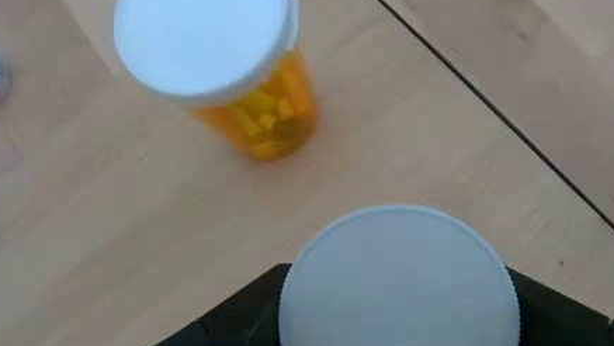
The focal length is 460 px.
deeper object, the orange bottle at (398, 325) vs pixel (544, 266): Pixel (544, 266).
